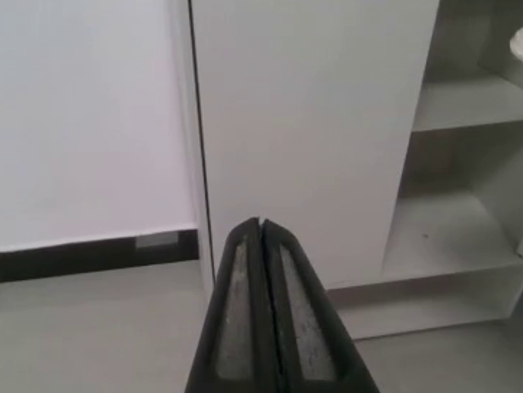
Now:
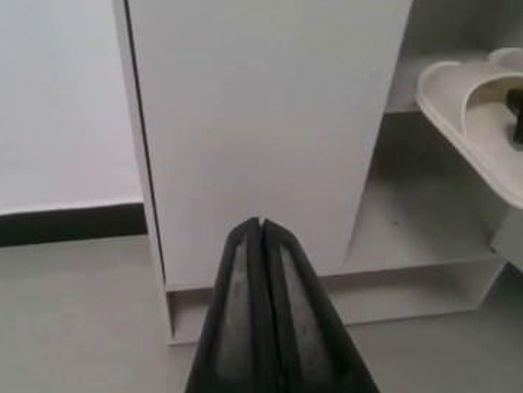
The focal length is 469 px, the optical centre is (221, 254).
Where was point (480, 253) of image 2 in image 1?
[507, 260]
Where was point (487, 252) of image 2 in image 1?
[514, 258]
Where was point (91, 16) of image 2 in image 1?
[144, 62]
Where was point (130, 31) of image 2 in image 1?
[198, 66]
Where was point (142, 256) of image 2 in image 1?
[192, 281]
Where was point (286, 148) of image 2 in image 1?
[328, 163]
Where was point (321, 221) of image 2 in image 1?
[360, 232]
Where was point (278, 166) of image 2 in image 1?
[321, 181]
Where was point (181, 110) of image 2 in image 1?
[237, 132]
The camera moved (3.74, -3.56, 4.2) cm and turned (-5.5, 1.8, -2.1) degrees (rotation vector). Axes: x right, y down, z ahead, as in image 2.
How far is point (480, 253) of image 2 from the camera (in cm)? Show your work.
Same point in image 1: (507, 260)
Lens distortion: small
Corrected for the turn = (507, 260) rotated by (5.5, -1.8, 2.1) degrees = (488, 225)
Shift in y = 225 - 253 = -28 px
Pixels from centre = 225 - 254 = -29 px
Depth = (focal length · move down - pixels from centre · move ahead) / shift = (469 · (-3.56) - (-29) · 4.2) / (-28) = (-1669.64 - (-121.8)) / (-28) = -1547.84 / (-28) = 55.3 cm
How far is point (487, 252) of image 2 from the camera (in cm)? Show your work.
Same point in image 1: (514, 258)
Lens distortion: small
Corrected for the turn = (514, 258) rotated by (5.5, -1.8, 2.1) degrees = (495, 224)
Shift in y = 224 - 252 = -28 px
Pixels from centre = 224 - 254 = -30 px
Depth = (focal length · move down - pixels from centre · move ahead) / shift = (469 · (-3.56) - (-30) · 4.2) / (-28) = (-1669.64 - (-126)) / (-28) = -1543.64 / (-28) = 55.1 cm
